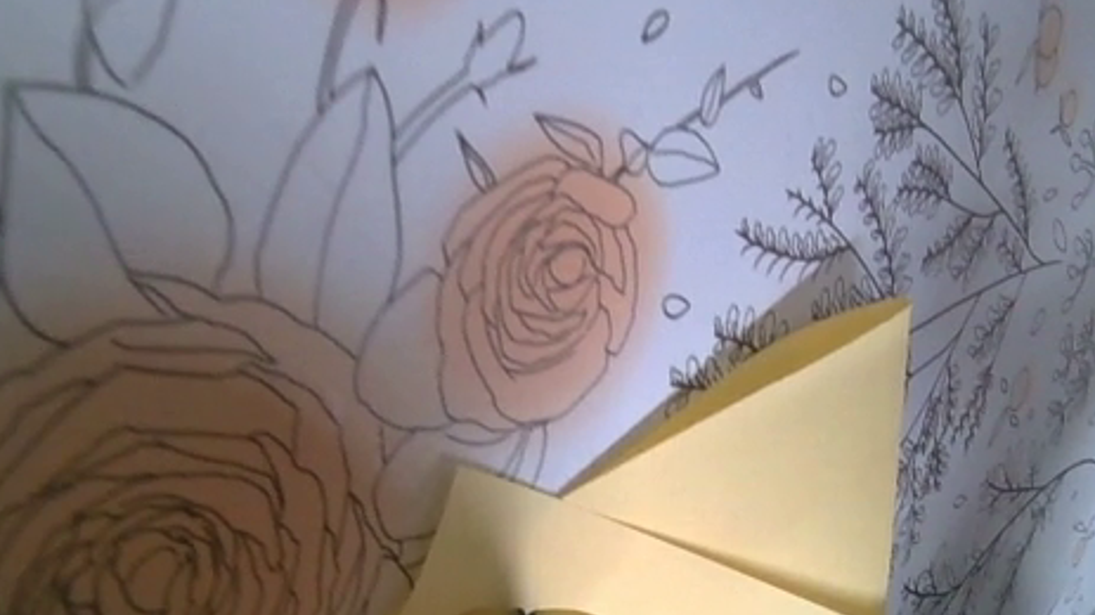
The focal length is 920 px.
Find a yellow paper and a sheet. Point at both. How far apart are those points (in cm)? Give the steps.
Yellow paper: pixel (772, 476), depth ≈ 12.3 cm
Sheet: pixel (256, 136), depth ≈ 6.5 cm
Gap in the image plane ≈ 6.4 cm
Depth gap = 12.3 − 6.5 = 5.8 cm
Straight-line distance = √(gap in the image plane² + depth gap²) = √(6.4² + 5.8²) = 8.6 cm
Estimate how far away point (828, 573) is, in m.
0.14
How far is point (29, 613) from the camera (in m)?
0.06
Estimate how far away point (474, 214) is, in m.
0.08
